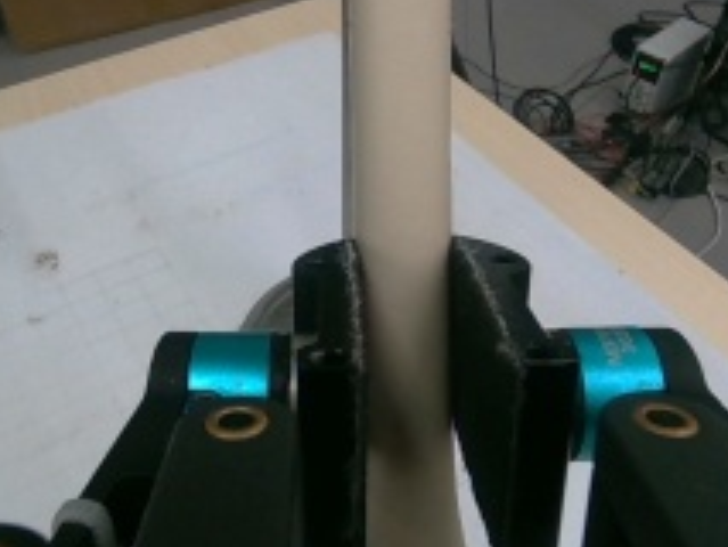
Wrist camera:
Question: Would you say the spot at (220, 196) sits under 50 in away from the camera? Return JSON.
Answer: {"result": true}

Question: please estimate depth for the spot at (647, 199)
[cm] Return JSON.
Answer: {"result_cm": 157.6}

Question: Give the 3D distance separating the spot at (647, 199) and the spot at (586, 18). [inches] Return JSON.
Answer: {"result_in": 31.0}

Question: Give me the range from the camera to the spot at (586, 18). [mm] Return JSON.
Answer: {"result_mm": 2124}

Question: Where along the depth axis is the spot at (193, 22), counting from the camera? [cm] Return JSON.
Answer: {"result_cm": 208.5}

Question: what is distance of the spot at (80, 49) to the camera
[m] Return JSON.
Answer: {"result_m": 1.980}

